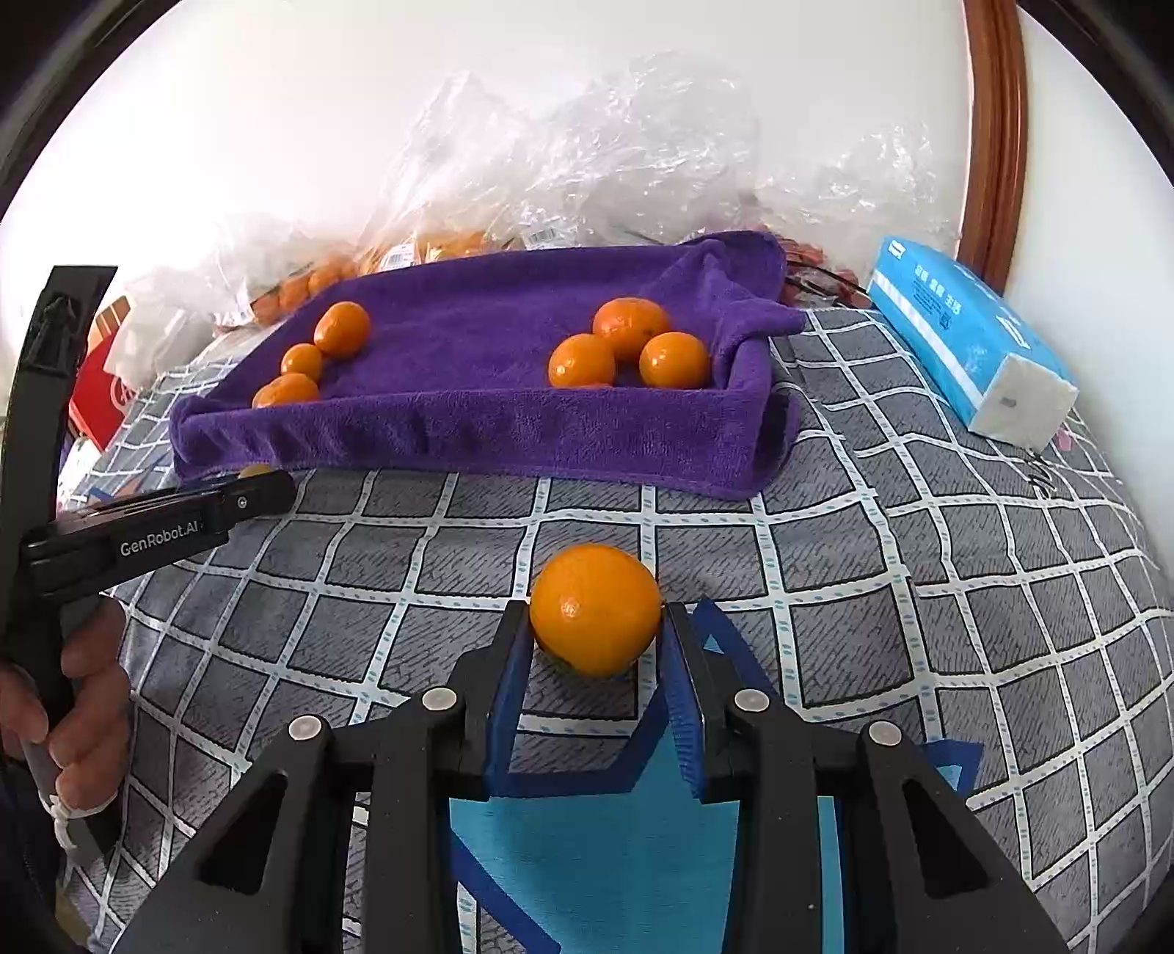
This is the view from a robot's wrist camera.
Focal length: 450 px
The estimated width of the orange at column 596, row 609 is 3 cm.
